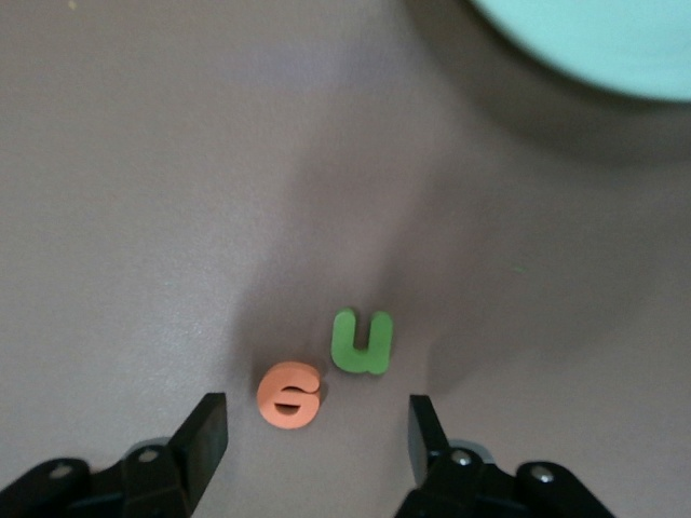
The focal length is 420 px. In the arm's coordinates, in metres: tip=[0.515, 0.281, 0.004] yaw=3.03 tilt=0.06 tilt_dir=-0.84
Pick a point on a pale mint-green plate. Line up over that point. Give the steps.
Pale mint-green plate: at (622, 45)
Spot straight below the gripper: (322, 405)
Error right in the picture: about 0.111 m
Error up in the picture: about 0.136 m
Picture right, in the arm's axes = (cos(yaw), sin(yaw)) = (cos(3.03), sin(3.03)) = (-0.994, 0.111)
Picture up, in the arm's axes = (-sin(yaw), cos(yaw)) = (-0.111, -0.994)
Move = error right * picture right + error up * picture up = 0.111 * (-0.994, 0.111) + 0.136 * (-0.111, -0.994) = (-0.125, -0.123) m
Goal = tip + move = (0.515, 0.281) + (-0.125, -0.123) = (0.390, 0.158) m
Distance to move = sqrt((-0.125)^2 + (-0.123)^2) = 0.175 m
Lined up already (within 0.02 m)? 0.175 >= 0.02, so no
